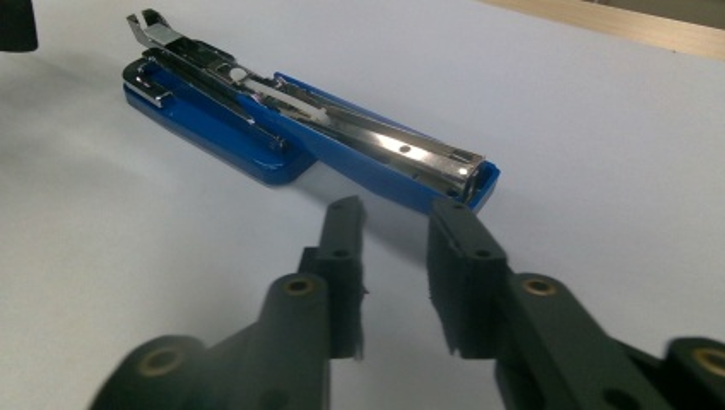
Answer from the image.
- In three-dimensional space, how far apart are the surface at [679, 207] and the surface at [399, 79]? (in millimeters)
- 153 millimeters
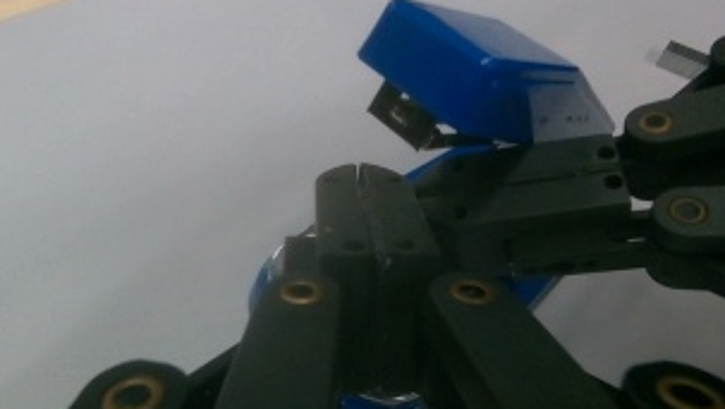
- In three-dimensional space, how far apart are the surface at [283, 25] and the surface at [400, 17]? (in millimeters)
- 164 millimeters
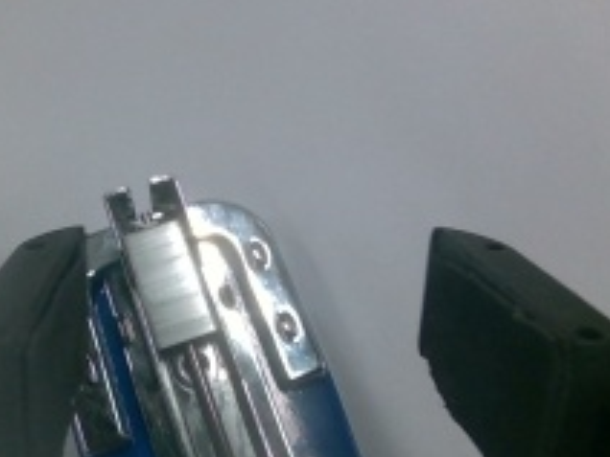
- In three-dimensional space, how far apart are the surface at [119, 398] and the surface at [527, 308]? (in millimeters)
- 82 millimeters
